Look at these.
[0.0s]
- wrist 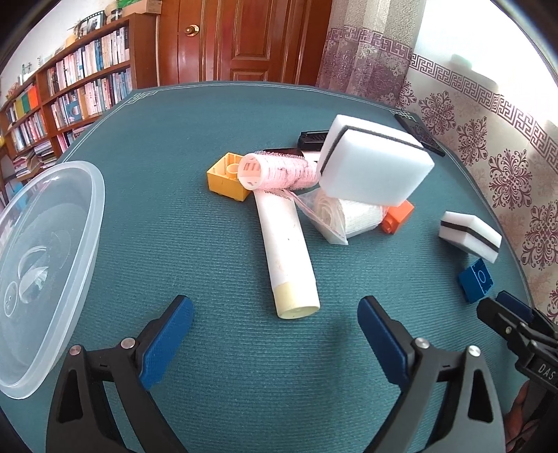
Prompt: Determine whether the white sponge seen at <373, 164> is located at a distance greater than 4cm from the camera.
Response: yes

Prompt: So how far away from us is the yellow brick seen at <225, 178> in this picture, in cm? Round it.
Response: 15cm

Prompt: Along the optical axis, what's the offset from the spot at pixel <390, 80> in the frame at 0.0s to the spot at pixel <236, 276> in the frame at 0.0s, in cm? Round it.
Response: -29cm

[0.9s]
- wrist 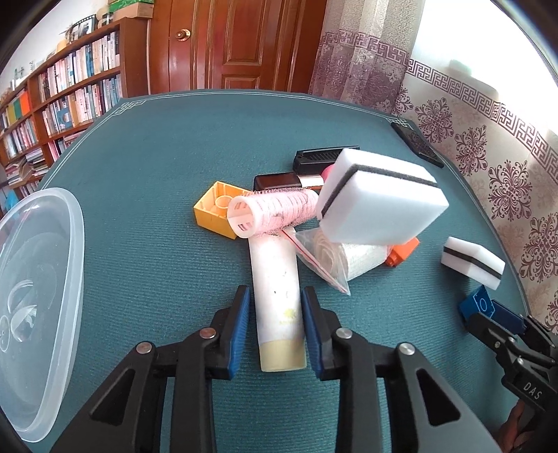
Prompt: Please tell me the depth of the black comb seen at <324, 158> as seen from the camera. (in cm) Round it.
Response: 20cm

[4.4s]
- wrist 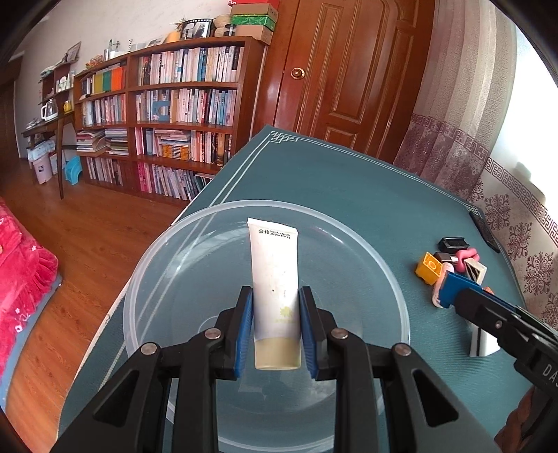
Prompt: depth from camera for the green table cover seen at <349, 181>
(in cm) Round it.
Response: 38cm

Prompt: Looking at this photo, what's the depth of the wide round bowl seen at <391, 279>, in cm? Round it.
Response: 18cm

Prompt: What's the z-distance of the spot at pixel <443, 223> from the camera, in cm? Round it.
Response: 35cm

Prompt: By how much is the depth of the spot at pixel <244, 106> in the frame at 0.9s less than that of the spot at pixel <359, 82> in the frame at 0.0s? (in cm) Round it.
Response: 11cm

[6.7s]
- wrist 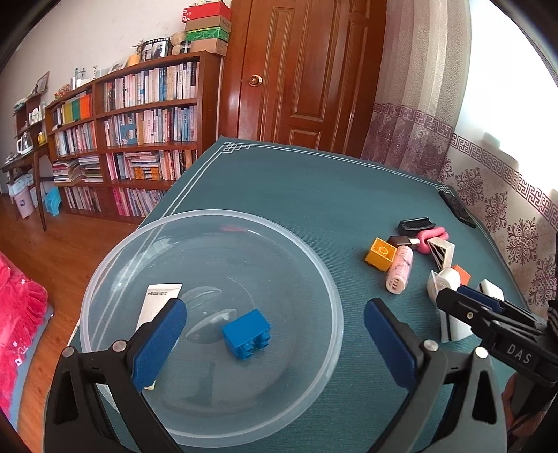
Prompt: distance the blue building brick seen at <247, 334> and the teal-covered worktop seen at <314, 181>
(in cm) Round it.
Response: 33cm

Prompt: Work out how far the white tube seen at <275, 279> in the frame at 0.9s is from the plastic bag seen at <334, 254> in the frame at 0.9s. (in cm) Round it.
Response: 4cm

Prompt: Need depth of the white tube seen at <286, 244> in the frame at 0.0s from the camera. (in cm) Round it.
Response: 12cm

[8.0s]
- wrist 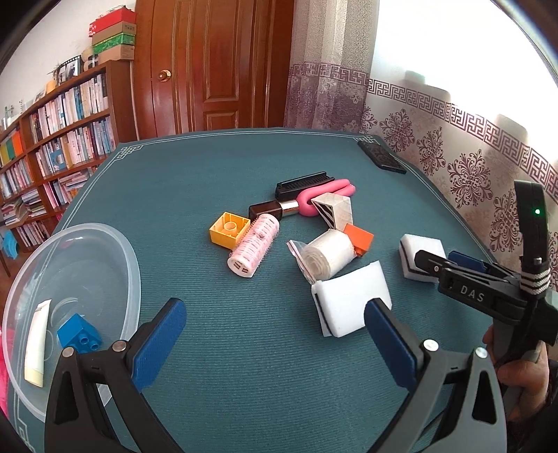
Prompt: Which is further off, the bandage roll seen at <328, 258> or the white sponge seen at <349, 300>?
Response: the bandage roll

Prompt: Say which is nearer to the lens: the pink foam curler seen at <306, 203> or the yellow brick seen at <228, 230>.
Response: the yellow brick

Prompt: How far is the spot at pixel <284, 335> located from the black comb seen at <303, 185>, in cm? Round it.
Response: 21cm

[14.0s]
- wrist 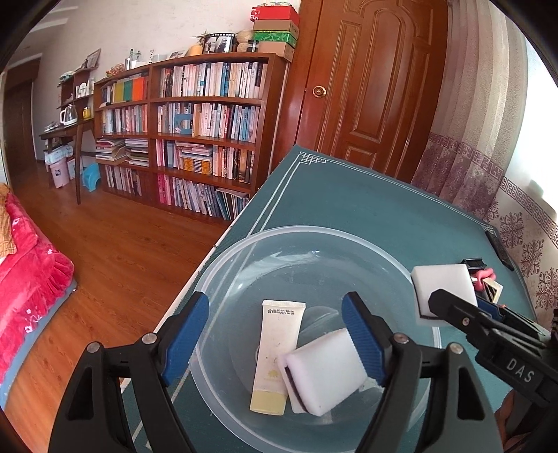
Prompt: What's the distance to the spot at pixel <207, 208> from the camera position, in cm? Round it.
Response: 142cm

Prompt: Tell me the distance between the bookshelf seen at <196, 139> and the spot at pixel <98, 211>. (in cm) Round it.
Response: 109cm

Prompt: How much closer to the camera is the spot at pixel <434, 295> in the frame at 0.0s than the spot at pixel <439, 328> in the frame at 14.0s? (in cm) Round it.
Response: 5cm

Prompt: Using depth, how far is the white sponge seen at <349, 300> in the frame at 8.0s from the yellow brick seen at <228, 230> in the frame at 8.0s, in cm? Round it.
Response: 13cm

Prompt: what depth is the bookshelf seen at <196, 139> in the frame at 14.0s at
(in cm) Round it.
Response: 112cm

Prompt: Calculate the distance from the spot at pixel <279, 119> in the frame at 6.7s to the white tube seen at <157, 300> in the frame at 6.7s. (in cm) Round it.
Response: 117cm

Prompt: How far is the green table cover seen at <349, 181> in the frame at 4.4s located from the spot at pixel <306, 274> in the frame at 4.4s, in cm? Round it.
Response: 25cm

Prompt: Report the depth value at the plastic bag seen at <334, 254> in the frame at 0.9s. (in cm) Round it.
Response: 12cm

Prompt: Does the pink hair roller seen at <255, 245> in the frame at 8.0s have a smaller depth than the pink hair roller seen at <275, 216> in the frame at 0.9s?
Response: no

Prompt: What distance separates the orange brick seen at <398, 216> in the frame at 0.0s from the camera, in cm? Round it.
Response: 14cm

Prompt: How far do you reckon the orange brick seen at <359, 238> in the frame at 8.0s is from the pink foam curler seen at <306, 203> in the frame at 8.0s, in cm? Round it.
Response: 9cm

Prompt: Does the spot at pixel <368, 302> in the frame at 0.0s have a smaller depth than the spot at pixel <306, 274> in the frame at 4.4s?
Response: yes

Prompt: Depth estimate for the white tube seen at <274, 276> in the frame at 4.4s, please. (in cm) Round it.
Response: 12cm

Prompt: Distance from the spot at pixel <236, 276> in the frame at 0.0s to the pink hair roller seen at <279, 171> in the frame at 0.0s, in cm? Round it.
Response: 7cm

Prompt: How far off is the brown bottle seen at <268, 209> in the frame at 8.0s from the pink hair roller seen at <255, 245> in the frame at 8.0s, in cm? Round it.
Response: 6cm

